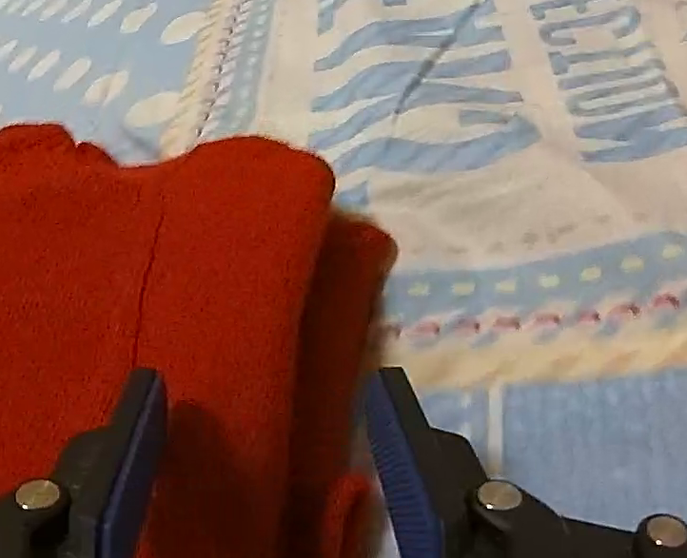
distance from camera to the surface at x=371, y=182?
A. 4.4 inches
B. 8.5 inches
B. 8.5 inches
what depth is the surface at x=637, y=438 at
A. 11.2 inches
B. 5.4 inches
B. 5.4 inches
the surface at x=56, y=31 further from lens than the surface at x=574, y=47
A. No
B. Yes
B. Yes
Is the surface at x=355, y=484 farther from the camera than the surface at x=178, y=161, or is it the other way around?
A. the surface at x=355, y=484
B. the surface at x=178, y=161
B. the surface at x=178, y=161
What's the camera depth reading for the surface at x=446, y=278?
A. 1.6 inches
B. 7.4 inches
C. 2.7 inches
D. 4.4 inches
B. 7.4 inches
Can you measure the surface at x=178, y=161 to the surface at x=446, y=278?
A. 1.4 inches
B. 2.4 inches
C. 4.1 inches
C. 4.1 inches
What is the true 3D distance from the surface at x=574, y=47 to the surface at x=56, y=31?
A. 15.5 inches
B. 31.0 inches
A. 15.5 inches
